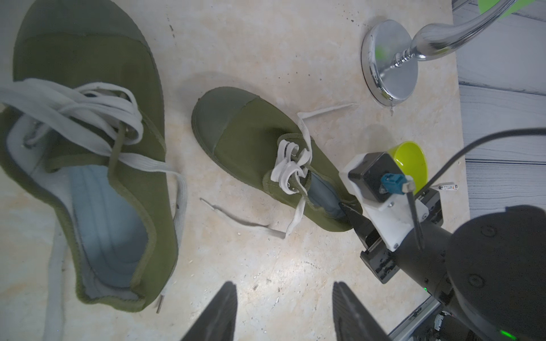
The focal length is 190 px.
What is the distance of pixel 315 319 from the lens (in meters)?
0.31

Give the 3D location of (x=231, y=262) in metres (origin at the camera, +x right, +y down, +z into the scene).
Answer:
(-0.061, 0.105, 0.253)

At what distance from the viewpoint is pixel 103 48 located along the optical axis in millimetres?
165

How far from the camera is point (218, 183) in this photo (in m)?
0.25

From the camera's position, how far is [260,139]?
8.92 inches

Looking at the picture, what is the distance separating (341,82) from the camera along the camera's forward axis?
338mm

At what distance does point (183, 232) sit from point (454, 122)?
2.269ft

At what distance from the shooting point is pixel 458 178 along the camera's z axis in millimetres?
531

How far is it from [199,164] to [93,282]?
5.35 inches

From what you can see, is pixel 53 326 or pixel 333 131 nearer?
pixel 53 326

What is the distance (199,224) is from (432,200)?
0.26m

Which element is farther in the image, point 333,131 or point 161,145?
point 333,131

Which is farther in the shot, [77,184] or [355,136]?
[355,136]

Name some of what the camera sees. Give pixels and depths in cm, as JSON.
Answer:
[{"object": "similar liner", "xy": [108, 220], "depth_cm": 17.9}]

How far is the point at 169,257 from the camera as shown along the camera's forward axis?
179mm

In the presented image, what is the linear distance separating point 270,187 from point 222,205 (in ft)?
0.25

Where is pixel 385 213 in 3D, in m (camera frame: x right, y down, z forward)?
(0.097, 0.030, 0.172)

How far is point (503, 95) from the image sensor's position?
1.627ft
